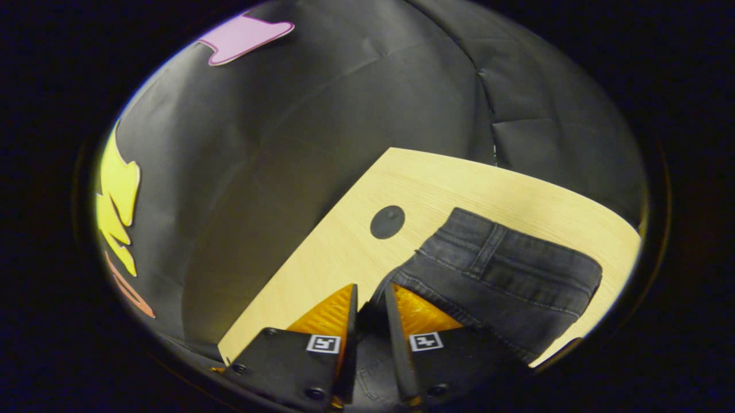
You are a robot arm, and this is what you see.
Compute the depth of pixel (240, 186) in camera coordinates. around 242 mm
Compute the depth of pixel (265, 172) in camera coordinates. around 261 mm
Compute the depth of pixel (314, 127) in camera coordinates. around 276 mm
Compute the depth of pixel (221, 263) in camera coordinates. around 268 mm
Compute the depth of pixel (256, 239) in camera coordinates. around 301 mm
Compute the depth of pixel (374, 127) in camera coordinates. around 336 mm
